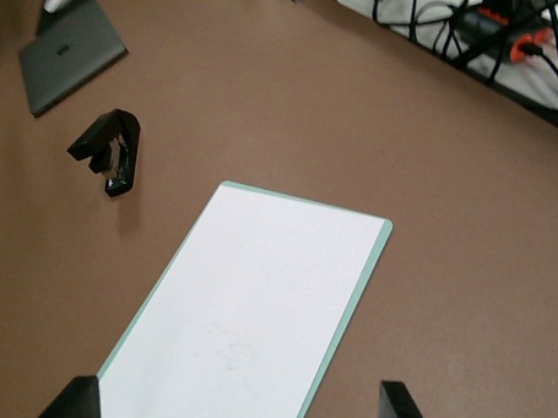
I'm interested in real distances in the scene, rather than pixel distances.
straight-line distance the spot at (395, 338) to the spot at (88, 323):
13.4 inches.
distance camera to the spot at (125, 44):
35.3 inches.
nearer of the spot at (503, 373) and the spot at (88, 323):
The spot at (503, 373).
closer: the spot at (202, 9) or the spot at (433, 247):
The spot at (433, 247).
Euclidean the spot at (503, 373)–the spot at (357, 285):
5.3 inches.
